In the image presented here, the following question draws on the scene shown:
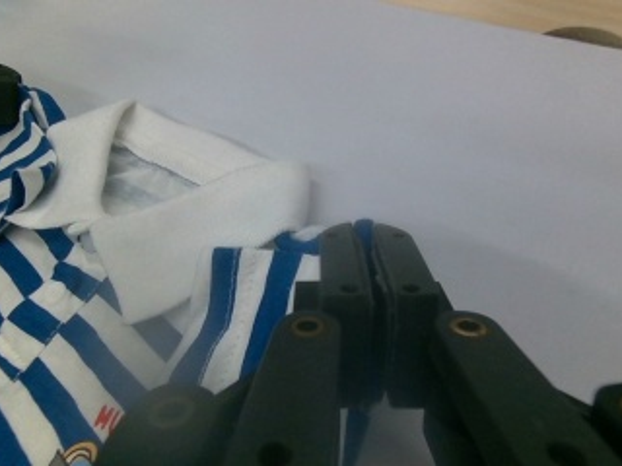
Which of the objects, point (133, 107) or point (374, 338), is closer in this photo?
point (374, 338)

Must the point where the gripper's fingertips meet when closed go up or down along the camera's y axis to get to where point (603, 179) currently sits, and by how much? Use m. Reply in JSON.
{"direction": "up", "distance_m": 0.025}

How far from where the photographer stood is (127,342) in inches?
5.73

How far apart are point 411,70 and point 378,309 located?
14.6 centimetres

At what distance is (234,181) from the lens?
0.551 feet

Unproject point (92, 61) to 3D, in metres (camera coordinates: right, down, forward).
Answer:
(-0.137, -0.108, 0.267)

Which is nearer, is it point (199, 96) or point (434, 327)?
point (434, 327)

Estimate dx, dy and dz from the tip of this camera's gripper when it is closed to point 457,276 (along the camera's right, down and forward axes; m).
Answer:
(0.035, 0.008, 0.023)

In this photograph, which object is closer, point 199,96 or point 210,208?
point 210,208

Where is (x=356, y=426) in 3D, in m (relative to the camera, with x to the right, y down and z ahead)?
(0.012, 0.051, 0.110)

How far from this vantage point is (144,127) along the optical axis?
0.670ft

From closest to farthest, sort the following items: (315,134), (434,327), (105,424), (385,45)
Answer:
(434,327) → (105,424) → (315,134) → (385,45)

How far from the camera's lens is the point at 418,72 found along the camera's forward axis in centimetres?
19.1

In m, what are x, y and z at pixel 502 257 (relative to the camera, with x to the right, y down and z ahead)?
(0.062, 0.008, 0.134)

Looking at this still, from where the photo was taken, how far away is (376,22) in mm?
220

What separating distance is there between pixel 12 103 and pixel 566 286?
0.875 ft

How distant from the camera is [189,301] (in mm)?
156

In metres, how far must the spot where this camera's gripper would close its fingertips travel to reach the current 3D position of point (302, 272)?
0.025

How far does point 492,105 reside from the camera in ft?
0.560

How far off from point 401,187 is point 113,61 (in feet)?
0.674

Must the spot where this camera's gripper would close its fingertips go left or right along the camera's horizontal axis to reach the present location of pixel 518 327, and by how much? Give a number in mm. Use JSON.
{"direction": "right", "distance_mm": 49}

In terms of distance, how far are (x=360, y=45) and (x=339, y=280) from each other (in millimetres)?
167

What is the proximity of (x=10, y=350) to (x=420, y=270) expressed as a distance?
0.500 feet

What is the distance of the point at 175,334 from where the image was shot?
14.5 centimetres

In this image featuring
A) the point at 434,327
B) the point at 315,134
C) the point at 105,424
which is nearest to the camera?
the point at 434,327

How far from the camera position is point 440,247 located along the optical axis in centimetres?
14.2

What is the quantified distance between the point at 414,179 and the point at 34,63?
0.272 m
